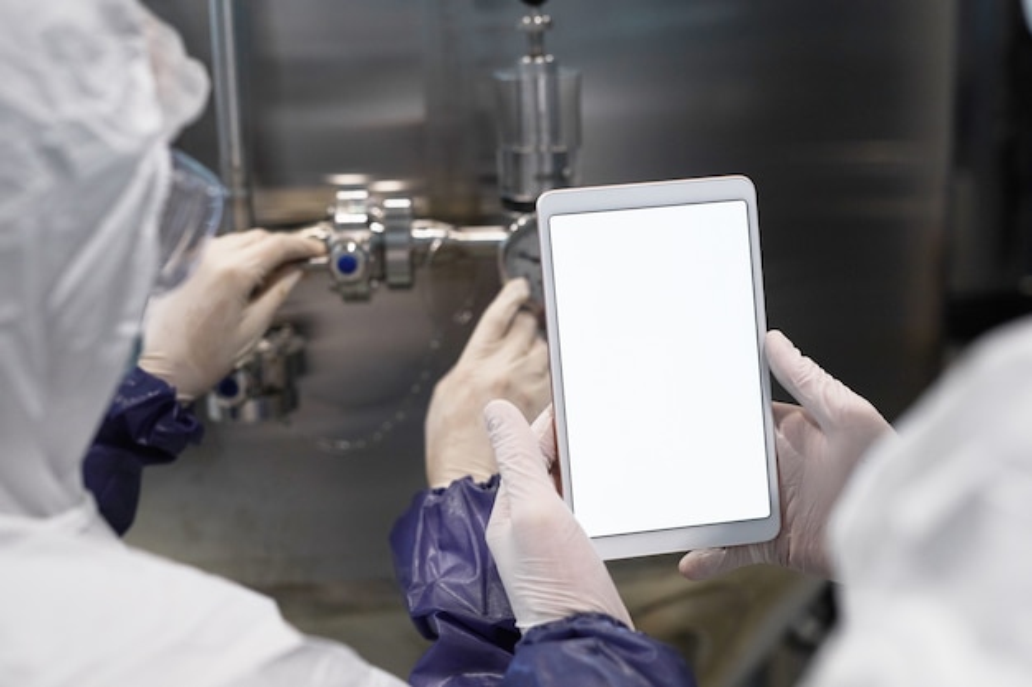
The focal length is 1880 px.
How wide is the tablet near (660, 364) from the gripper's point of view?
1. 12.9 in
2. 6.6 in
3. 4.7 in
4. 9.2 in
3. 4.7 in

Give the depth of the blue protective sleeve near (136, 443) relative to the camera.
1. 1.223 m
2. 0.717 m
1. 1.223 m

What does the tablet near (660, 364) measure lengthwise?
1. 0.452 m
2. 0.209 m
2. 0.209 m

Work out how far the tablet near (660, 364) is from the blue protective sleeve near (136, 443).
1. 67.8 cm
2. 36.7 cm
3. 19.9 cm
2. 36.7 cm

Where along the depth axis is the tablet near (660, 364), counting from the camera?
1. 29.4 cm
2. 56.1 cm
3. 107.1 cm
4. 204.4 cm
3. 107.1 cm

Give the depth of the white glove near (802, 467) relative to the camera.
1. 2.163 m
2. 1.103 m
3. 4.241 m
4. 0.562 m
2. 1.103 m

